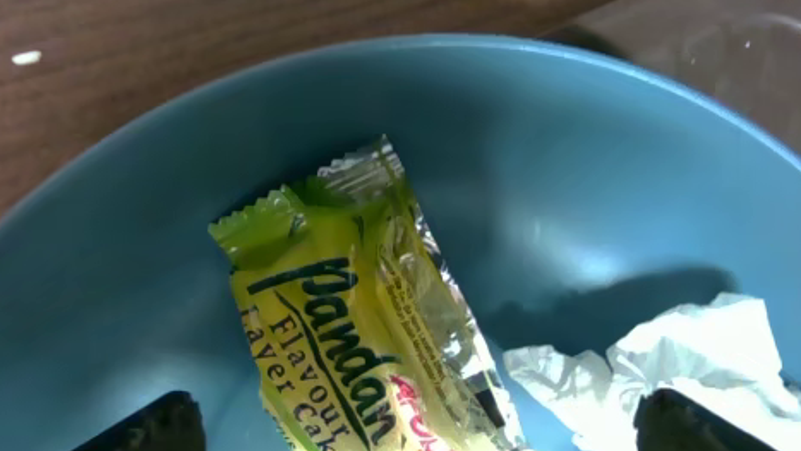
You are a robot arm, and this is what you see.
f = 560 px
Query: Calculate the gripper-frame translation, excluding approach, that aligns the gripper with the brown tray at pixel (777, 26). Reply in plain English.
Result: 104 millimetres to the right and 53 millimetres up, roughly.
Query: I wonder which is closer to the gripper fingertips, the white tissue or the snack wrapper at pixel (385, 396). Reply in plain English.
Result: Should be the snack wrapper.
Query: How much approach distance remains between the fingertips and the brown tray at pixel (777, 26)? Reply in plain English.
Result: 96 millimetres in the pointing direction.
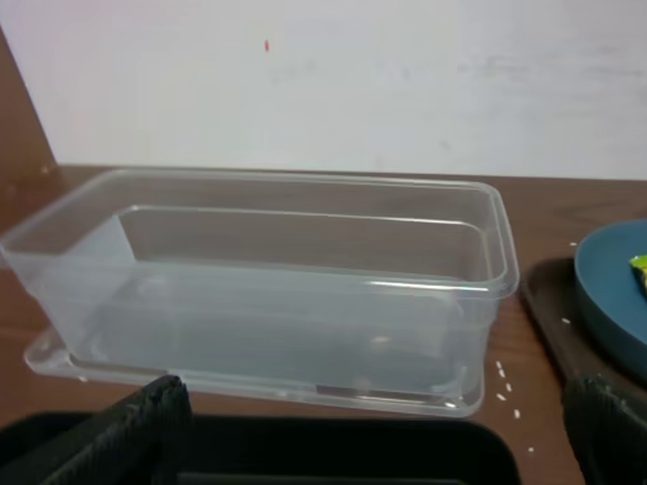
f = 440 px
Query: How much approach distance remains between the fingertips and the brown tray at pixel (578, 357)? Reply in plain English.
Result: 178 millimetres in the pointing direction.
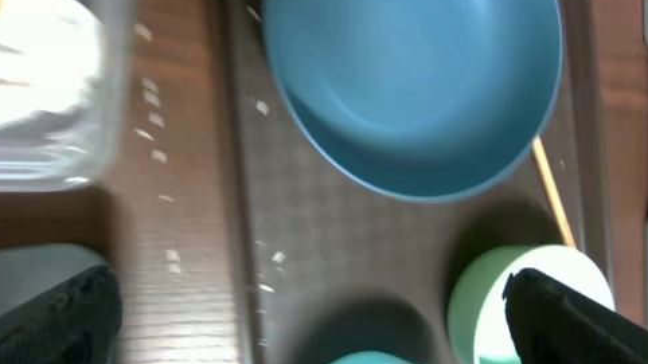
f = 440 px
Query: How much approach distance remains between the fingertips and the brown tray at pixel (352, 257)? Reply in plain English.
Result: 155 millimetres in the pointing direction.
